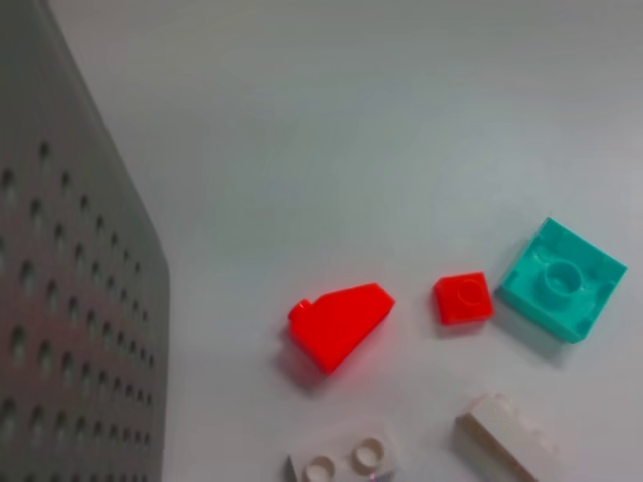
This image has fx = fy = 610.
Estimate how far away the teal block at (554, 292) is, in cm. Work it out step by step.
Real size: about 3.5 cm
Endpoints: (535, 323), (587, 242)
Size in pixels = sqrt((587 - 535)^2 + (323 - 242)^2) = 96 px
Depth = focal length * real size / size in pixels = 610 * 3.5 / 96 = 22.2 cm
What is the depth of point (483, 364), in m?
0.212
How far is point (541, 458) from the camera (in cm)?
19.3
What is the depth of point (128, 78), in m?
0.249
